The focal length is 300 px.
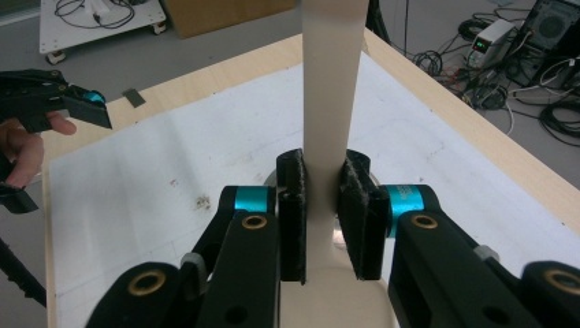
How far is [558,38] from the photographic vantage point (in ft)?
3.876

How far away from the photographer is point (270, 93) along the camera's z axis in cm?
46.3

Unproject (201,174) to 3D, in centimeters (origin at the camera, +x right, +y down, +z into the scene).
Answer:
(-11.2, 1.4, 37.9)

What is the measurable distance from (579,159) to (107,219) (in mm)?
1562

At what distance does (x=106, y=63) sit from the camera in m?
1.632

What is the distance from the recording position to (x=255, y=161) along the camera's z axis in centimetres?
38.7

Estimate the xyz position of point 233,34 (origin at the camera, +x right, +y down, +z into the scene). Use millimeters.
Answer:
(-333, -758, 1745)

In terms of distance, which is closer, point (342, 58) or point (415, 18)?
point (342, 58)

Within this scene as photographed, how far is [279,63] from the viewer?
52.6cm

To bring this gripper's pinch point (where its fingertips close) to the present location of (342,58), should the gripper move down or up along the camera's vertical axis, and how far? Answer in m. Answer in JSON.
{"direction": "up", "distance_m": 0.033}

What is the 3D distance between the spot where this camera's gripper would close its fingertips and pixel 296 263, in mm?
38

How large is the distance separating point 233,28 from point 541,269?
1.960 metres

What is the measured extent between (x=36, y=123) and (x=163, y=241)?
0.162 metres

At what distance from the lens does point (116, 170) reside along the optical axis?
0.390 meters

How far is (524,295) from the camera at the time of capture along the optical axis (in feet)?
0.177

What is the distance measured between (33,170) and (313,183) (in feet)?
0.904

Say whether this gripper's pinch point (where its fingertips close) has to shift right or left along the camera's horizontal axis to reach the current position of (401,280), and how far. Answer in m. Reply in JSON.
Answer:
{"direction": "right", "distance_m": 0.017}

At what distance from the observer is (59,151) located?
0.418m

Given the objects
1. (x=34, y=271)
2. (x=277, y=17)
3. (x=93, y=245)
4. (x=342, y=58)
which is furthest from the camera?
(x=277, y=17)

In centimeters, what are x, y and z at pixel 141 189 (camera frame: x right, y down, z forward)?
(-18.6, 3.2, 37.1)

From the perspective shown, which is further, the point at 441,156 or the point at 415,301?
the point at 441,156

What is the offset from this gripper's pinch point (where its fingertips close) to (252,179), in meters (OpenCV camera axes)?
(-0.055, 0.014, 0.258)

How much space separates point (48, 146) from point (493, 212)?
0.588m

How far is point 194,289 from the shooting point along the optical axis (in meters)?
0.060

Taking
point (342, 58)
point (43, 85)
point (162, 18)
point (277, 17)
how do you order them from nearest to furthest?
1. point (342, 58)
2. point (43, 85)
3. point (162, 18)
4. point (277, 17)

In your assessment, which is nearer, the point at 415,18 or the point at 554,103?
the point at 554,103

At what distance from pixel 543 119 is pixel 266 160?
1.417 metres
